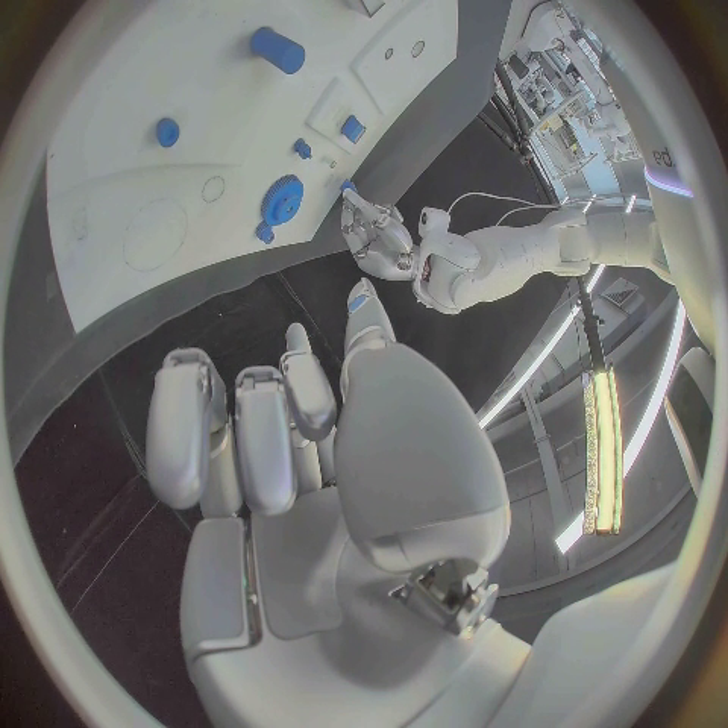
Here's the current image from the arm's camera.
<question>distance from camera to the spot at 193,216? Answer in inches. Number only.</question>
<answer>5</answer>
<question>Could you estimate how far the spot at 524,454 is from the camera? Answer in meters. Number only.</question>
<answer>2.12</answer>
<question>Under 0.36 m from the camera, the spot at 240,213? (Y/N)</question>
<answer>Y</answer>
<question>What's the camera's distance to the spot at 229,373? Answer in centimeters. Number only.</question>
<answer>65</answer>
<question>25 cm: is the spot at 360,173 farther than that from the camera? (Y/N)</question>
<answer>Y</answer>
